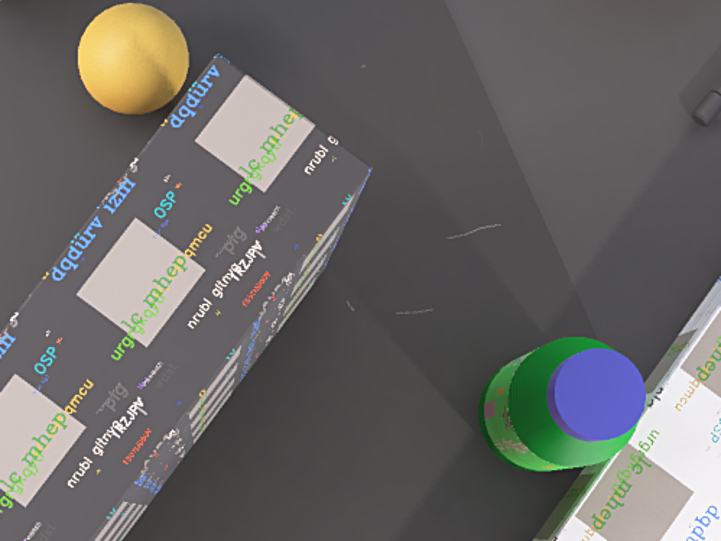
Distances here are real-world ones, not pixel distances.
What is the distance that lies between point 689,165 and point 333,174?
25.8 centimetres

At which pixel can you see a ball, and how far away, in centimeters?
(133, 58), 61.7 centimeters

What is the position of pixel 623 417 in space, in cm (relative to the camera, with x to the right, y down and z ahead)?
(8.6, 4.8, 54.6)

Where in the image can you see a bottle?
(562, 405)

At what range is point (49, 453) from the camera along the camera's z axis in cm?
44.2

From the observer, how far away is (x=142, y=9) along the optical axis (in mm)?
627

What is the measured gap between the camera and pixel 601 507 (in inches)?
24.22

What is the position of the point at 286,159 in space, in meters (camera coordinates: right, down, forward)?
(-0.020, -0.031, 0.460)

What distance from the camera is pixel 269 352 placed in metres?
0.648

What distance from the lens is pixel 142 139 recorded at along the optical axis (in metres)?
0.656

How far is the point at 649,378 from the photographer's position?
0.657 meters

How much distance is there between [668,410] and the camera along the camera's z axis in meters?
0.623

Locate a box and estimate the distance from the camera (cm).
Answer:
(127, 346), 44.8 cm

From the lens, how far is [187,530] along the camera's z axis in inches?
25.01
